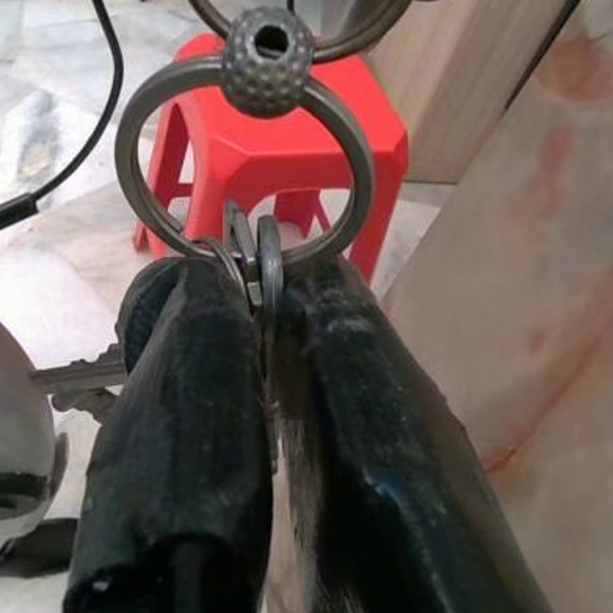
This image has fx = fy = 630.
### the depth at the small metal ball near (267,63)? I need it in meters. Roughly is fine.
The depth is 0.07 m.

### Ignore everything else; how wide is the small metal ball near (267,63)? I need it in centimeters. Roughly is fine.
My estimate is 1 cm.

